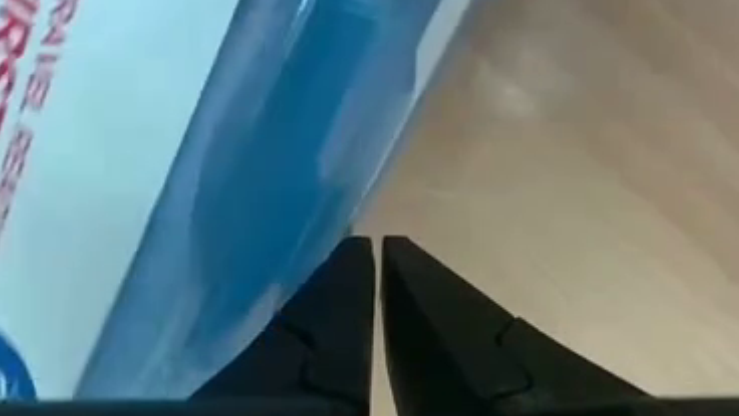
[INFO] estimated depth of the spot at (575, 212): 4.9 in
[INFO] depth at the spot at (619, 151): 4.7 in
[INFO] the spot at (733, 49) z-depth: 4.4 in
[INFO] the spot at (667, 258) range from camera: 4.8 in
[INFO] the spot at (679, 149) depth from viewpoint: 4.6 in
[INFO] viewer distance to the spot at (414, 236): 5.3 in
